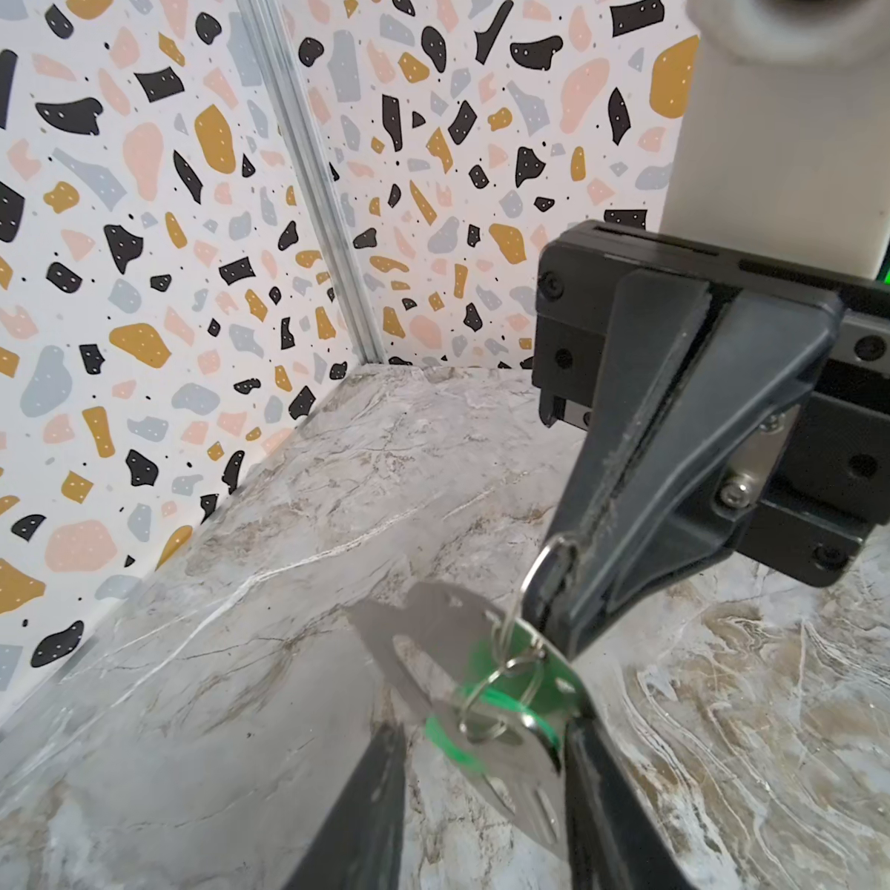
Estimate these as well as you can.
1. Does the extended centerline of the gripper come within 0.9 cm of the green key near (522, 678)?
No.
